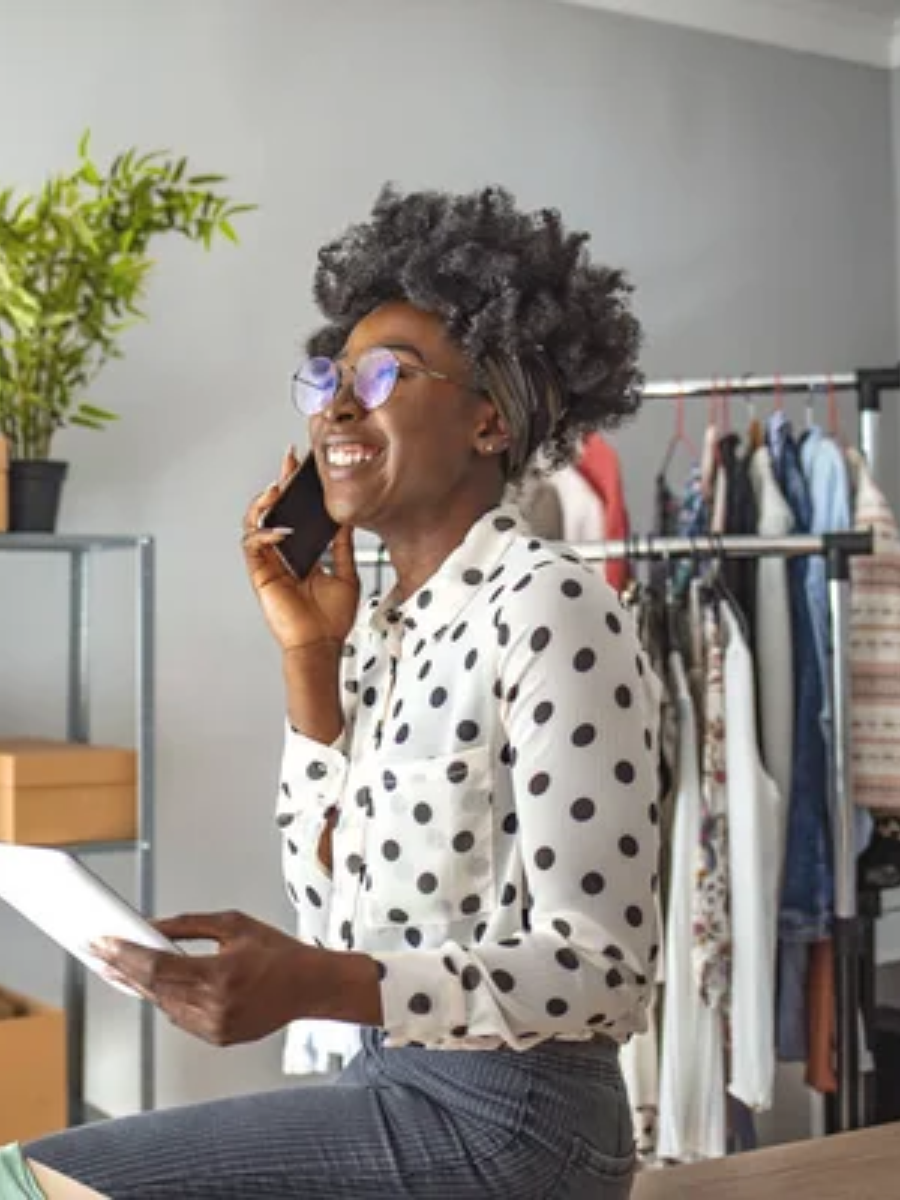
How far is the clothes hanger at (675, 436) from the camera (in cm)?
435.2
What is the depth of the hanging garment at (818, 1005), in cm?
333.0
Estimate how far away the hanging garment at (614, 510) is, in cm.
359.6
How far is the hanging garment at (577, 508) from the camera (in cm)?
357.7
